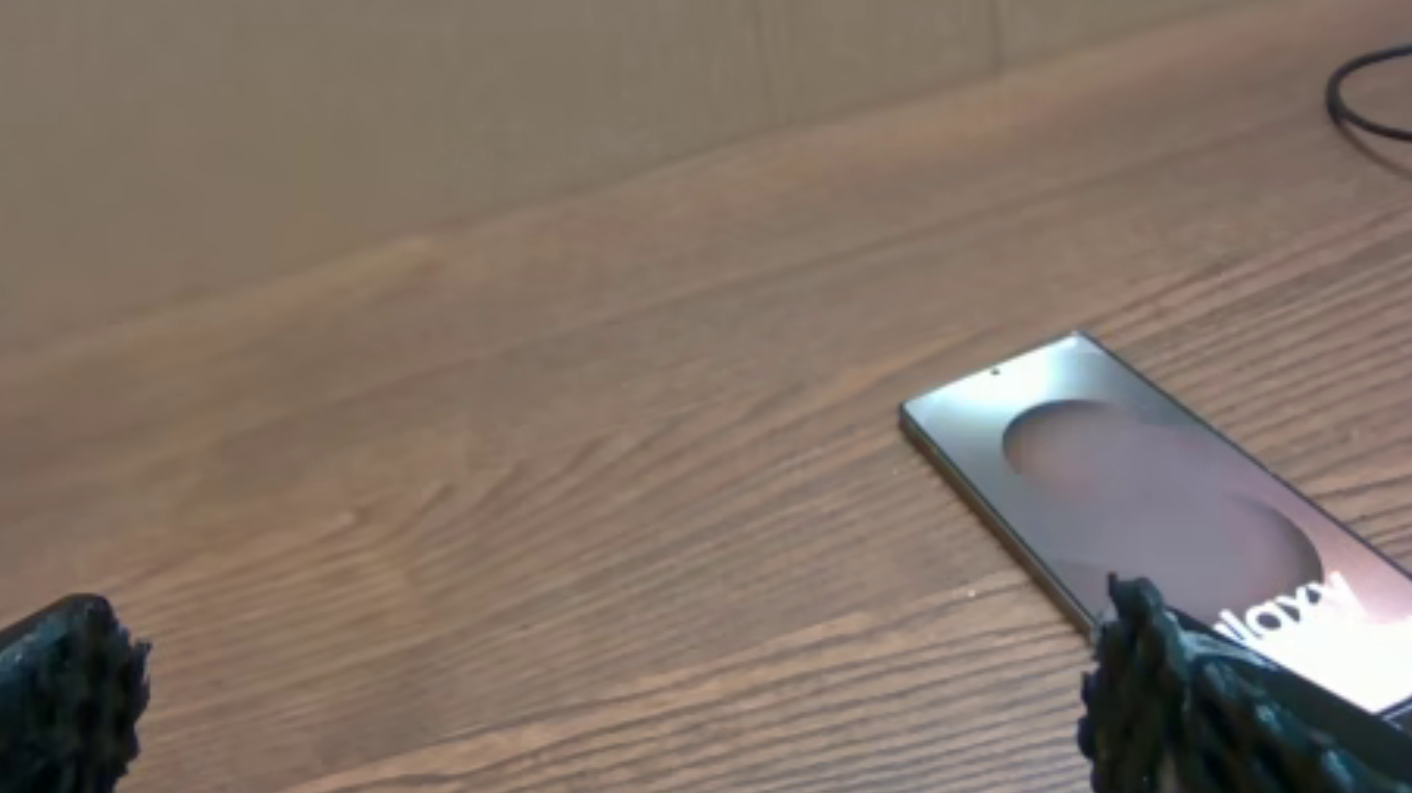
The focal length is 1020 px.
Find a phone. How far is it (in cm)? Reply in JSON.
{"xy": [1104, 479], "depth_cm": 31.3}
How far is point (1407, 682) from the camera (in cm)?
23.6
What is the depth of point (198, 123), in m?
0.579
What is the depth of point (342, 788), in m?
0.291
